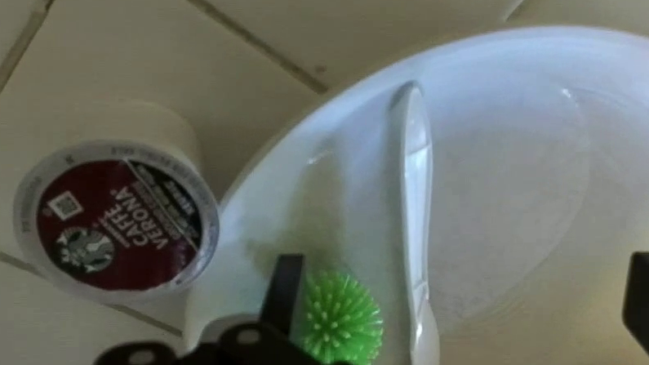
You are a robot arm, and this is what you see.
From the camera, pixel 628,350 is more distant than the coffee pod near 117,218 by 10 cm.
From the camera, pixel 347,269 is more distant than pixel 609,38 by 4 cm.
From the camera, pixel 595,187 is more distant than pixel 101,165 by 7 cm.
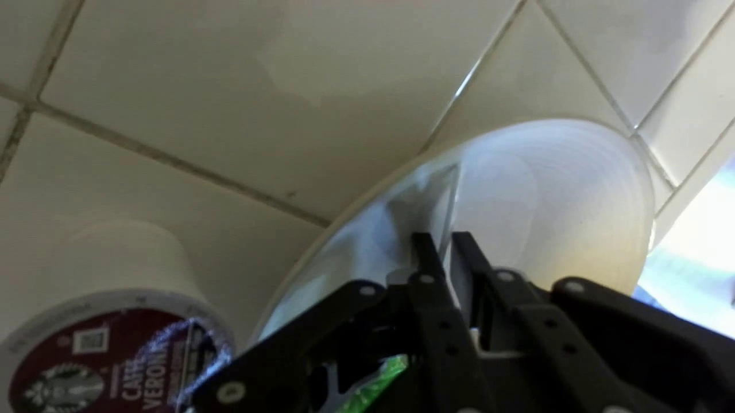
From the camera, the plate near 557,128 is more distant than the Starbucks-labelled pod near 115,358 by 7 cm.
